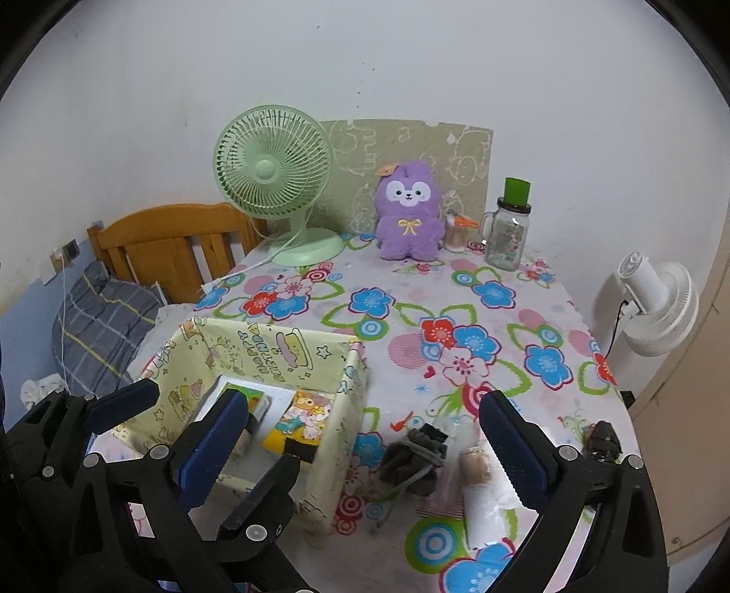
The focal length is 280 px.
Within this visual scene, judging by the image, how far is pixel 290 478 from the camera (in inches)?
3.99

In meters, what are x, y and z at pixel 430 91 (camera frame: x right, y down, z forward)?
(0.147, -0.475, 0.454)

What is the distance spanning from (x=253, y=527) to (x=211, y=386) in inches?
10.76

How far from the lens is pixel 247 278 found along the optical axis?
0.531 metres

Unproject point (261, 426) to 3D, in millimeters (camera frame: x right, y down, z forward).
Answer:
(-107, 120, 267)

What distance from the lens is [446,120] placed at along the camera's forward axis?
0.489 meters

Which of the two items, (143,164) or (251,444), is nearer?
(251,444)

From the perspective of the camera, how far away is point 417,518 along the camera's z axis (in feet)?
0.640

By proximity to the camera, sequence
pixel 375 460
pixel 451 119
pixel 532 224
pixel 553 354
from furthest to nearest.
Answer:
pixel 532 224 > pixel 451 119 > pixel 553 354 > pixel 375 460

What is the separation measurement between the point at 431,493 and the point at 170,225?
938 millimetres

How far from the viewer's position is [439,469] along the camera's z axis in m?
0.233

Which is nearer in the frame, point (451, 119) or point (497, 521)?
point (497, 521)

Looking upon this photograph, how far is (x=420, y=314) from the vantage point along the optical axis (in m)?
0.422

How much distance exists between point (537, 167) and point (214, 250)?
0.904 metres

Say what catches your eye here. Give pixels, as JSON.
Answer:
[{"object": "plain white wall", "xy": [410, 59]}]

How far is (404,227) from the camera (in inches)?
20.76

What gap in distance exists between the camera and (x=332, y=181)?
62.0 cm

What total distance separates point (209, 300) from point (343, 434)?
16.27 inches
